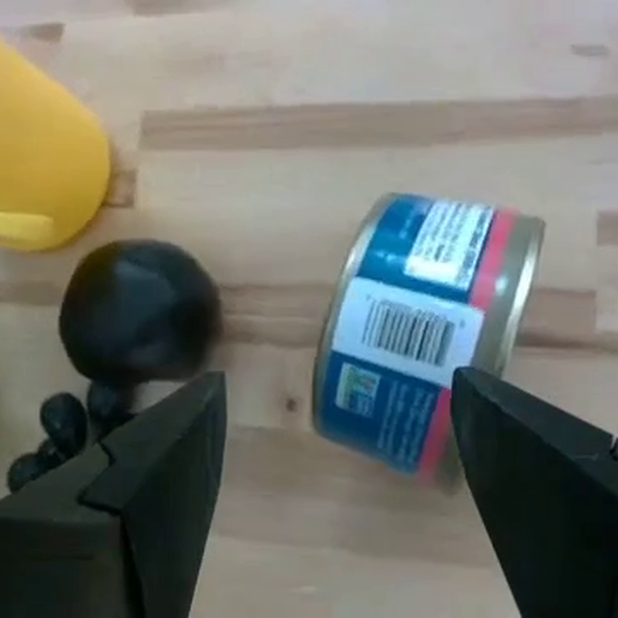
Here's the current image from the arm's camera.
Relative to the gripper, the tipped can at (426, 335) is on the right.
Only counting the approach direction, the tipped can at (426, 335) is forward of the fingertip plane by 3 cm.
